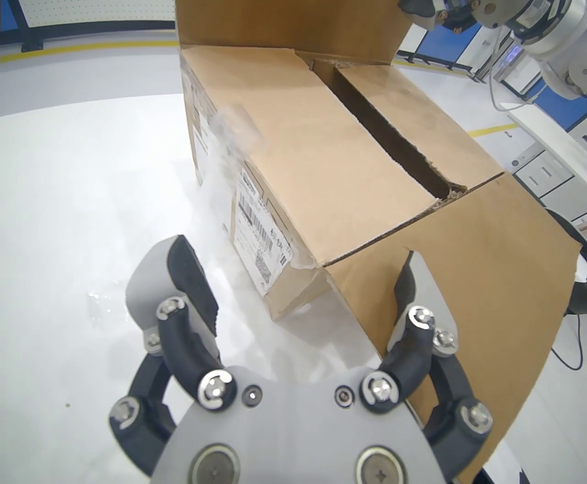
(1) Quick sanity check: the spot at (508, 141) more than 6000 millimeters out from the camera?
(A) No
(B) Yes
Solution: (A)
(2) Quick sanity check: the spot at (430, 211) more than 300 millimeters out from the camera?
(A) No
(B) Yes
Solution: (A)
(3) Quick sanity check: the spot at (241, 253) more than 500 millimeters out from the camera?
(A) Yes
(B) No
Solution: (B)
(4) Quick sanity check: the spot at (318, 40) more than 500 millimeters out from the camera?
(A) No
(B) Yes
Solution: (A)
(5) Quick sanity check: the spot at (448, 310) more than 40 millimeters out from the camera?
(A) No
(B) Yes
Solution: (B)
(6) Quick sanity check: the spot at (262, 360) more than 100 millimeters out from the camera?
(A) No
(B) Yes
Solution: (B)
